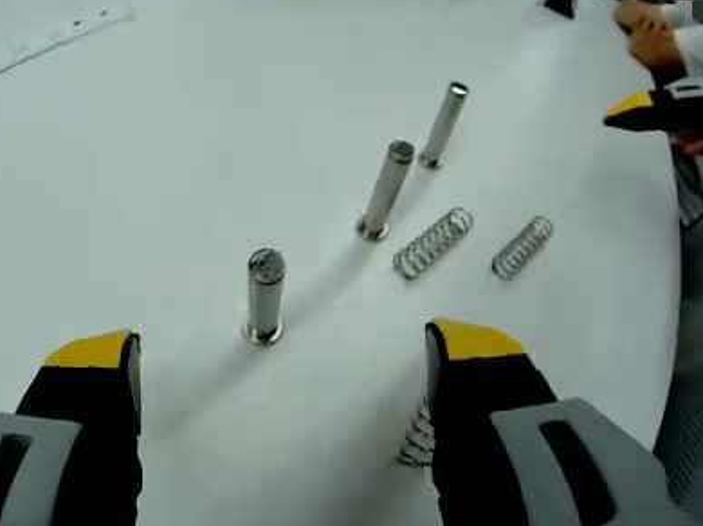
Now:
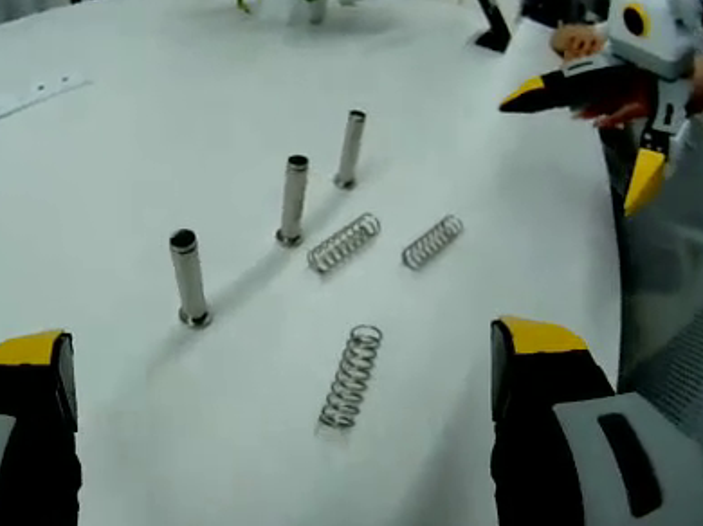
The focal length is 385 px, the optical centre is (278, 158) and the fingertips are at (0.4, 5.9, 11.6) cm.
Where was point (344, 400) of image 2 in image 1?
[425, 436]
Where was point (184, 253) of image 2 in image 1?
[266, 283]
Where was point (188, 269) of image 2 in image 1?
[266, 296]
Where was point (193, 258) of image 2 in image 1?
[276, 288]
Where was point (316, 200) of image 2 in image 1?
[406, 188]
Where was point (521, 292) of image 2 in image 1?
[606, 317]
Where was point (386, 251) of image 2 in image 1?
[475, 253]
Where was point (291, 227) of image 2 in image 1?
[376, 219]
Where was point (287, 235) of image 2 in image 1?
[370, 227]
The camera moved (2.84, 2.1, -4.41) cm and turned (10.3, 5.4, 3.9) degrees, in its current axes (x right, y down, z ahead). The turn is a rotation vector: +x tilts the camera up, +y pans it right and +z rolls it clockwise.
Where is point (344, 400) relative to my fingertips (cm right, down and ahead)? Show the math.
Same point in image 1: (425, 436)
Lens distortion: too large to triangulate
Depth by eye ≈ 14.9 cm
Right of the camera ≈ 3.0 cm
Down from the camera ≈ 11.1 cm
From the fingertips = (right, down, depth) − fingertips = (3.0, 11.1, 14.9) − (0.4, 5.9, 11.6) = (2.6, 5.2, 3.3) cm
Is that point where the fingertips would close? no
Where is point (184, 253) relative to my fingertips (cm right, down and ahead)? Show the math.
Same point in image 1: (266, 283)
Lens distortion: small
With the camera's turn undone = (266, 283) rotated by (-10.3, -5.4, -3.9) degrees = (239, 368)
Parallax in y = 368 − 253 = 115 px
Pixels from centre = 368 − 158 = 210 px
Depth = (focal length × move down − pixels from centre × move ahead) / parallax = (385 × 2.1 − 210 × (-4.41)) / 115 = (808.5 − (-926.1)) / 115 = 1734.6 / 115 = 15.1 cm
Right of the camera ≈ -3.8 cm
Down from the camera ≈ 3.9 cm
From the fingertips = (right, down, depth) − fingertips = (-3.8, 3.9, 15.1) − (0.4, 5.9, 11.6) = (-4.2, -2.0, 3.5) cm
Is that point where the fingertips would close? no
